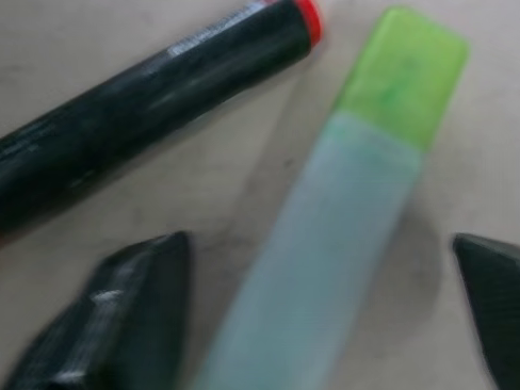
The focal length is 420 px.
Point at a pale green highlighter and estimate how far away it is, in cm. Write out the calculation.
Location: (330, 259)
Edges: (277, 219), (376, 268)
Size in pixels = √((376 − 277)² + (268 − 219)²) = 110 px
True size ≈ 2.5 cm
Depth = focal length × true size / size in pixels = 420 × 2.5 / 110 = 9.5 cm
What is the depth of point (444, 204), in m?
0.109
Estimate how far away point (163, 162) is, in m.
0.102
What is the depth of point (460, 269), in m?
0.088
